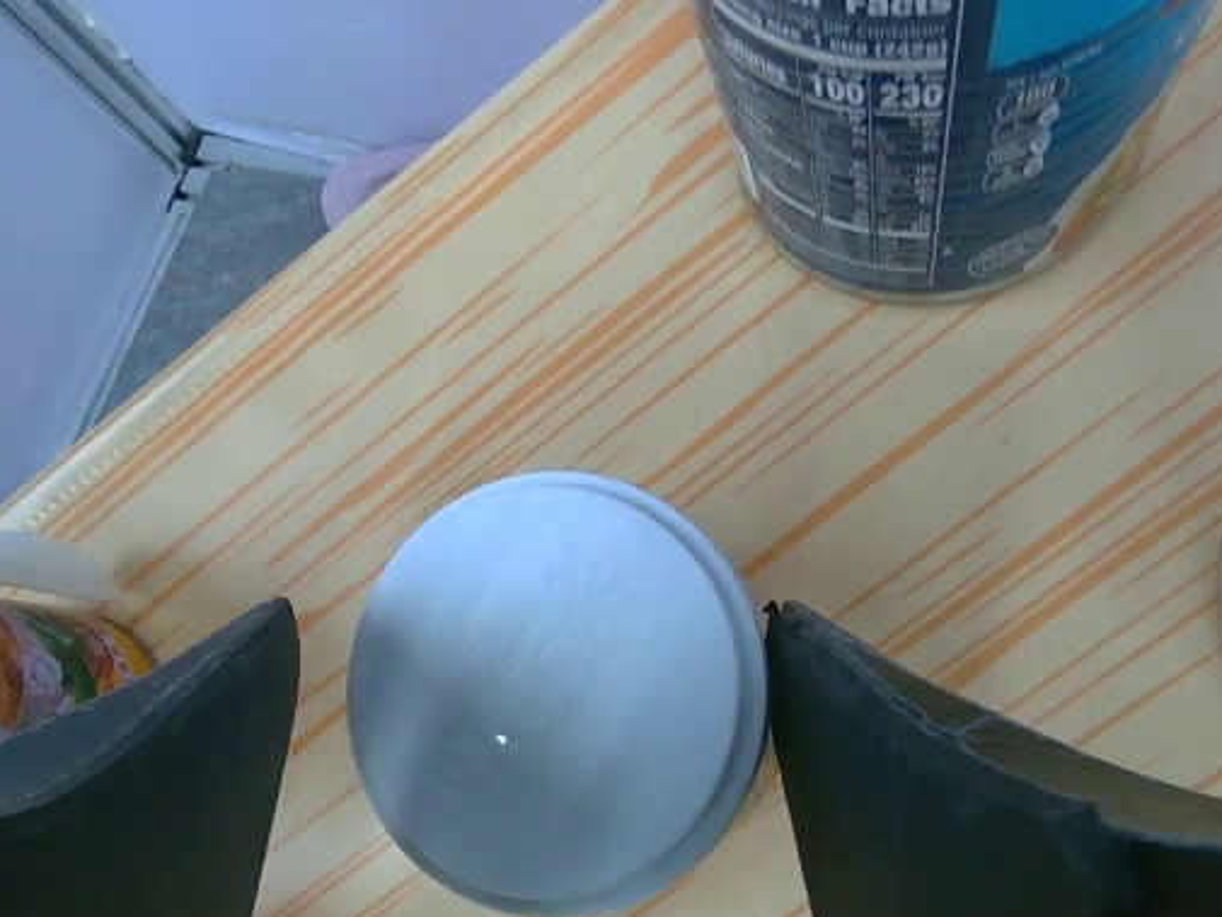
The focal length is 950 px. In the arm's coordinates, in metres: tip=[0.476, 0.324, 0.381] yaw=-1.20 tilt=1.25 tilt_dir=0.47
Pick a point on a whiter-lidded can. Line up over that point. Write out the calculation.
Whiter-lidded can: pixel (940, 105)
Spot straight below the gripper: (528, 632)
Gap right in the image ≈ 0.069 m
Gap up in the image ≈ 0.068 m
Image right, in the arm's axes = (cos(yaw), sin(yaw)) = (cos(-1.20), sin(-1.20)) = (0.362, -0.932)
Image up, in the arm's axes = (-sin(yaw), cos(yaw)) = (0.932, 0.362)
Move = gap right · image right + gap up · image up = 0.069 · (0.362, -0.932) + 0.068 · (0.932, 0.362) = (0.088, -0.040) m
New position = tip + move = (0.476, 0.324) + (0.088, -0.040) = (0.564, 0.284) m
Length of the move = √(0.088² + (-0.040)²) = 0.097 m
Lined up before moving (within 0.02 m)? 0.097 ≥ 0.02, so no
